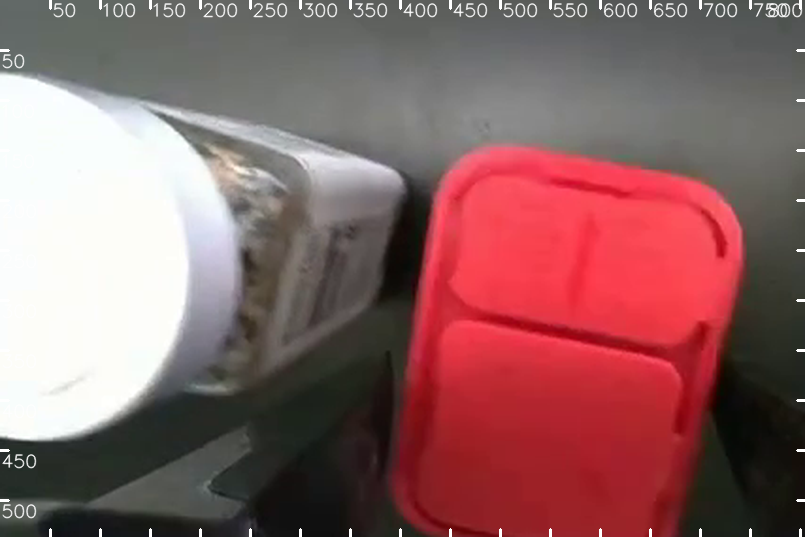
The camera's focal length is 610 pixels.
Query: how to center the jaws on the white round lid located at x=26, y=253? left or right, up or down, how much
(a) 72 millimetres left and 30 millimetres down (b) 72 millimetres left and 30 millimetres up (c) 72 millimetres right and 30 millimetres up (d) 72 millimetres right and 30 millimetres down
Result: (b)
